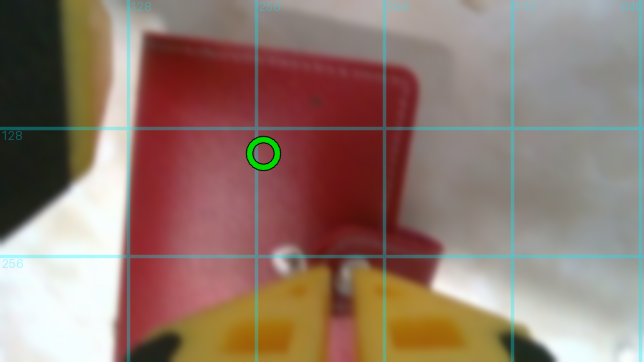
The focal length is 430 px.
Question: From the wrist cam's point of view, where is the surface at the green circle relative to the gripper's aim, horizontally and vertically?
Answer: 0.7 in left, then 0.8 in up.

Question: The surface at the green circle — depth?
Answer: 4.1 in.

